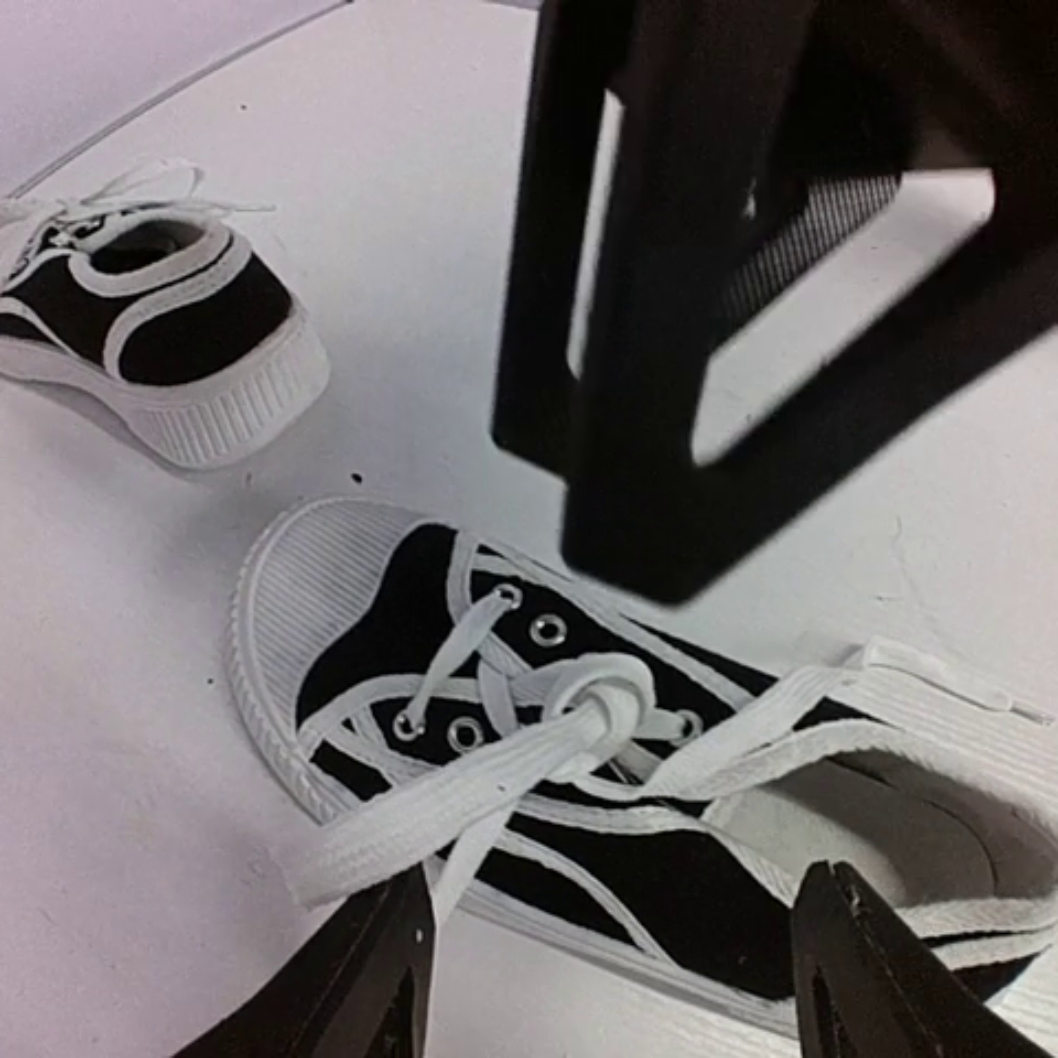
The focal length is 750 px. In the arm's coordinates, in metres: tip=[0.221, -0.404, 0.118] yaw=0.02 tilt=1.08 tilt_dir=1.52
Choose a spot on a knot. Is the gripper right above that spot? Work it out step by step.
Knot: at (600, 710)
Going straight down, the gripper lands at: (584, 932)
Gap right in the picture: about 0.000 m
Gap up in the picture: about 0.043 m
Picture right, in the arm's axes = (cos(yaw), sin(yaw)) = (cos(0.02), sin(0.02)) = (1.000, 0.020)
Picture up, in the arm's axes = (-sin(yaw), cos(yaw)) = (-0.020, 1.000)
Move = gap right * picture right + gap up * picture up = 0.000 * (1.000, 0.020) + 0.043 * (-0.020, 1.000) = (-0.001, 0.043) m
Target = tip + move = (0.221, -0.404) + (-0.001, 0.043) = (0.220, -0.361) m
Length of the move = sqrt((-0.001)^2 + 0.043^2) = 0.043 m
Lined up (within 0.02 m)? 0.043 >= 0.02, so no
